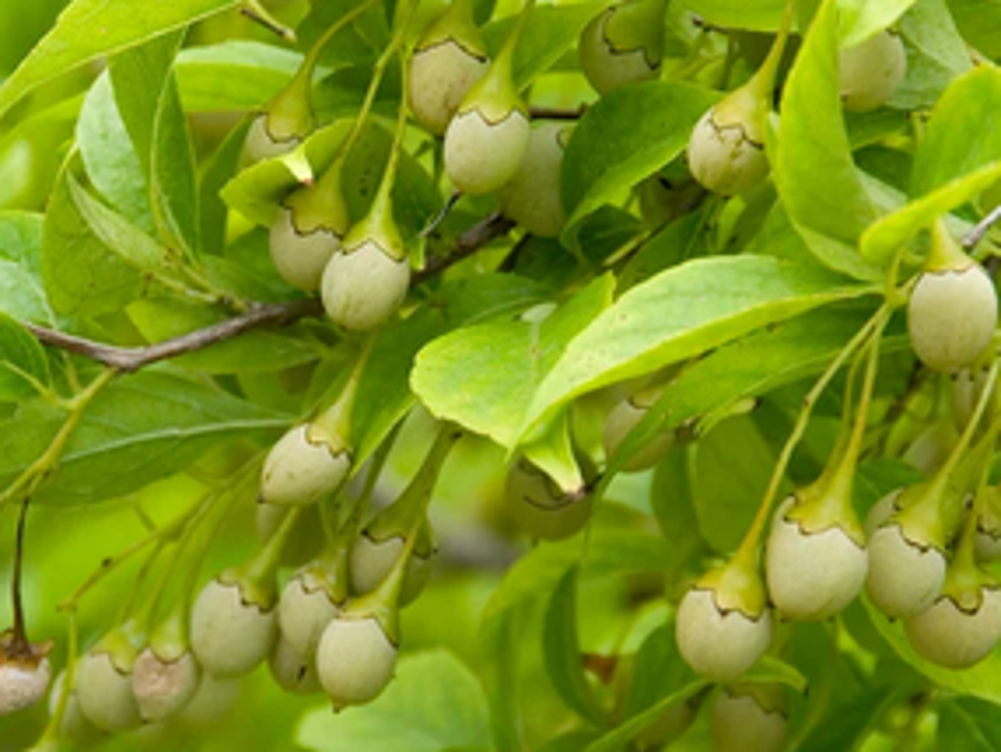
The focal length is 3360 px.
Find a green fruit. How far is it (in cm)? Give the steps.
Location: (950, 309)
Endpoints: (943, 229), (950, 372)
Size in the image = √((950 − 943)² + (372 − 229)²) = 143 px
Real size ≈ 1.4 cm
Depth = focal length × real size / size in the image = 3360 × 1.4 / 143 = 32.9 cm
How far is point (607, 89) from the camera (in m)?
0.39
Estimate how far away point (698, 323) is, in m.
0.33
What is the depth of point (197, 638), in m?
0.42
